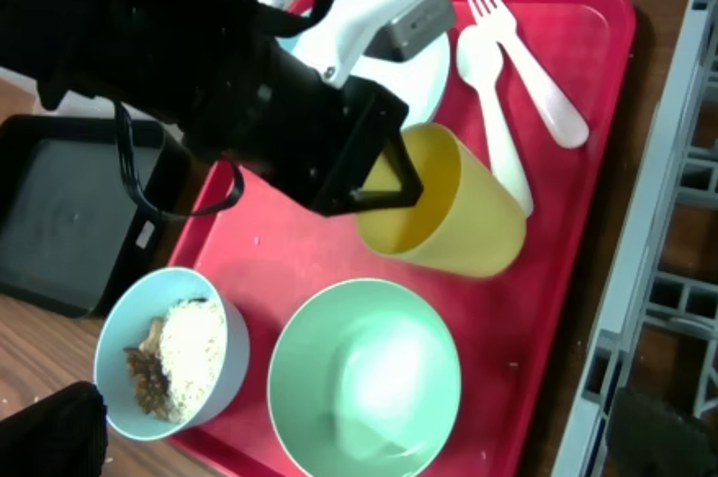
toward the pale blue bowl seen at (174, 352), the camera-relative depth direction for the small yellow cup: farther
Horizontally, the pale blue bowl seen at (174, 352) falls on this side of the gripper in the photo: left
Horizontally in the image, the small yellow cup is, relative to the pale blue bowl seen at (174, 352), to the right.
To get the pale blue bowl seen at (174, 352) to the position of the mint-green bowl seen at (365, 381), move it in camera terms 143 millimetres right, 6 millimetres down and 50 millimetres back.
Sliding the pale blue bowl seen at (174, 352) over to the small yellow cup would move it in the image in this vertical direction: up.
